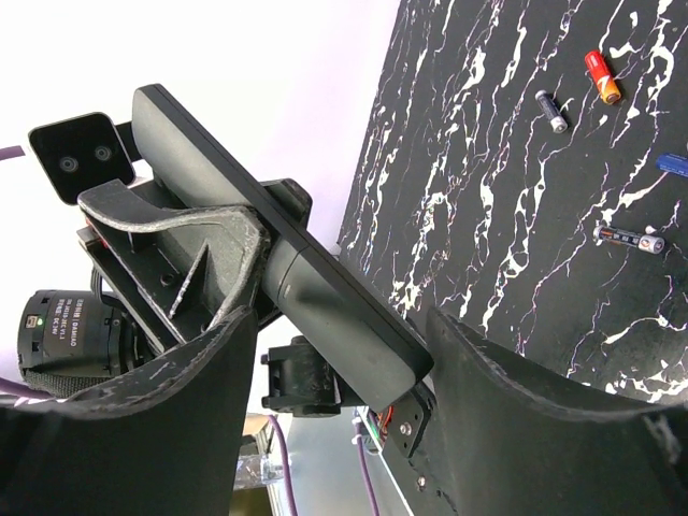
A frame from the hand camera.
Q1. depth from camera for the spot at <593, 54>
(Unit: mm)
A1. 303 mm.

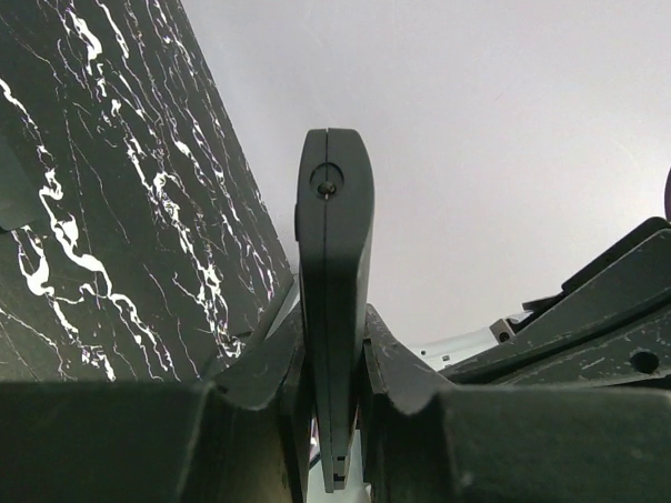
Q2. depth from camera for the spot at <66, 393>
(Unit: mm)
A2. 34 mm.

